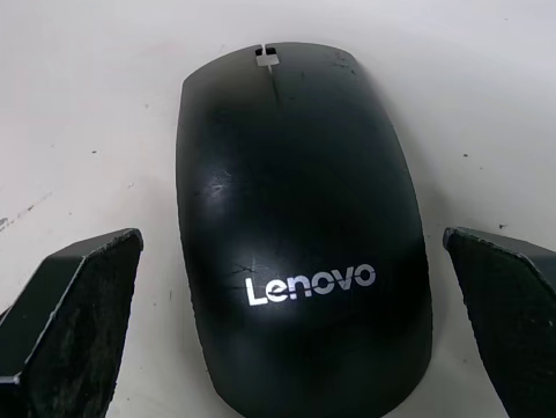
* **depth at the spot at pixel (456, 225):** 0.123m
* **the spot at pixel (502, 195) vs the spot at pixel (303, 413) nearer camera:** the spot at pixel (303, 413)
* **sensor-to-spot at pixel (540, 341) distance:** 0.070m
* **depth reading for the spot at pixel (219, 292):** 0.095m
* **depth at the spot at pixel (332, 159):** 0.106m
* **the spot at pixel (216, 341) depth from viewpoint:** 0.094m
* **Distance (the spot at pixel (216, 341), the spot at pixel (502, 195)):** 0.086m
* **the spot at pixel (540, 341) to the spot at pixel (456, 225) dist:** 0.056m
